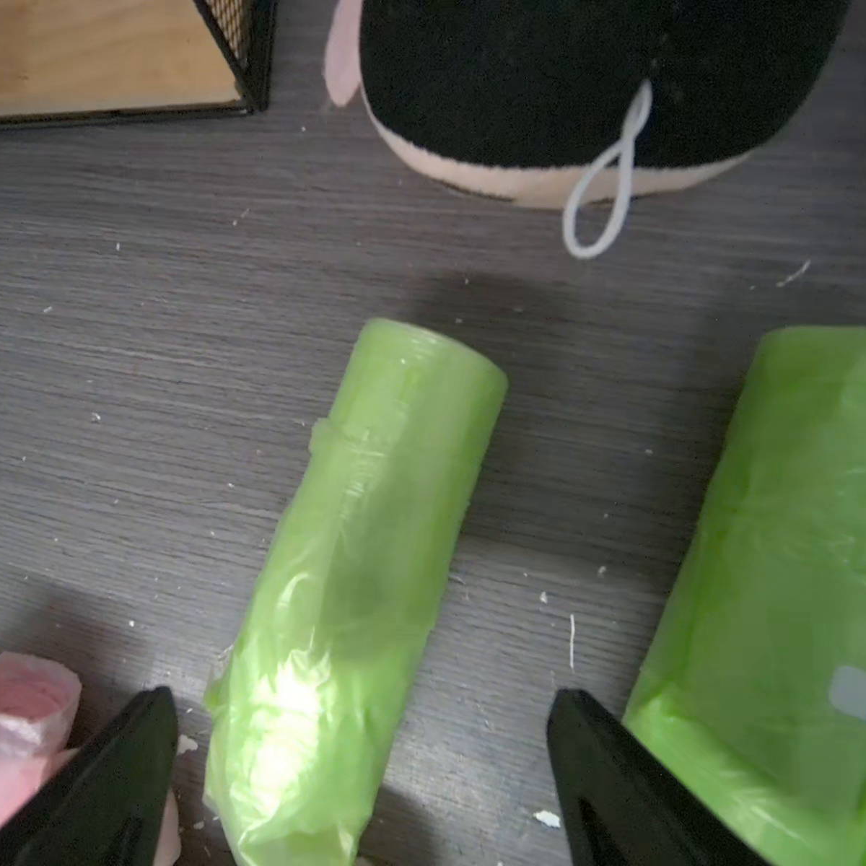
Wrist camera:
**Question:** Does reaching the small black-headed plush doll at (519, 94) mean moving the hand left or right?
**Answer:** right

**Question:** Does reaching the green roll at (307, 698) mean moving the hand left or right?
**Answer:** left

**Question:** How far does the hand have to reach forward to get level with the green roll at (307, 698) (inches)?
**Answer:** 1.0 in

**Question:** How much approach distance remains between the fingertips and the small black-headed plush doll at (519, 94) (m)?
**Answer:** 0.066 m

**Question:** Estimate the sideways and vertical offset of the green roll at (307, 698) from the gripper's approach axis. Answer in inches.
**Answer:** left: 0.7 in; down: 1.2 in

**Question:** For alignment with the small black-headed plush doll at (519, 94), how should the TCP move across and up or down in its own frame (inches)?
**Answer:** right: 1.3 in; up: 4.1 in

